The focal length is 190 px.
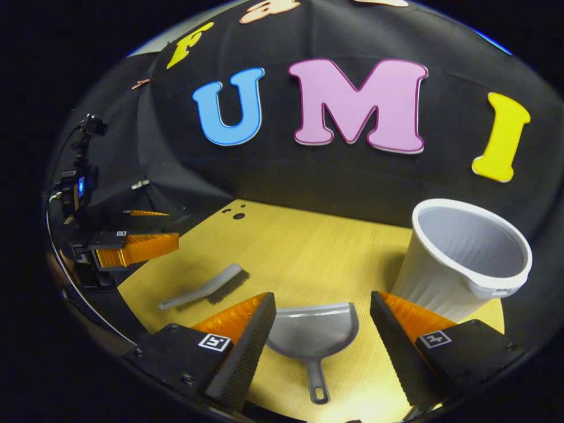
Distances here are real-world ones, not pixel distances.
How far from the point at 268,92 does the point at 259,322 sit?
59.7cm

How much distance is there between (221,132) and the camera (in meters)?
0.616

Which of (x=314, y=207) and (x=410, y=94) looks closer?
(x=410, y=94)

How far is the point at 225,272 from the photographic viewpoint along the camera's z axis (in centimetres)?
42.7

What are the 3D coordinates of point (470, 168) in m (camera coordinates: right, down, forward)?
(0.494, -0.143, 0.297)

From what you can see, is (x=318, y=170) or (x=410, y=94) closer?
(x=410, y=94)

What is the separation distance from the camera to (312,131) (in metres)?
0.490

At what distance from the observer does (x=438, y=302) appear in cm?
17.3

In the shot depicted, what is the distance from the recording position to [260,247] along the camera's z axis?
588 millimetres

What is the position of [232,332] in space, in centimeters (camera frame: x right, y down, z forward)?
(-3.5, 8.3, 9.1)

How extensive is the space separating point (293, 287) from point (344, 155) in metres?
0.432

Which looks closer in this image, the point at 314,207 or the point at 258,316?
the point at 258,316

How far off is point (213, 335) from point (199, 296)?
0.376 meters

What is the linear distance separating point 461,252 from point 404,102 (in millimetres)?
427

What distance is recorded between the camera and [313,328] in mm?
313

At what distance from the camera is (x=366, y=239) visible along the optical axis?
561 millimetres

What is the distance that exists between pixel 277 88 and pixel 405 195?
53.3cm

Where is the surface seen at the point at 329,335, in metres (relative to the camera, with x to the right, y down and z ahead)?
(0.081, 0.281, 0.290)

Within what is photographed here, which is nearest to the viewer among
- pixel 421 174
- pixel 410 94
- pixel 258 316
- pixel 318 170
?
pixel 258 316

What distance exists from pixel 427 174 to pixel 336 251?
0.374 meters

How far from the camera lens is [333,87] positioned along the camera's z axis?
37.3 centimetres

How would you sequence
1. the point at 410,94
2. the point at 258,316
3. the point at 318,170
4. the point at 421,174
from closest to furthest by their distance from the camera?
the point at 258,316 → the point at 410,94 → the point at 421,174 → the point at 318,170

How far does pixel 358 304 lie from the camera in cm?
34.8
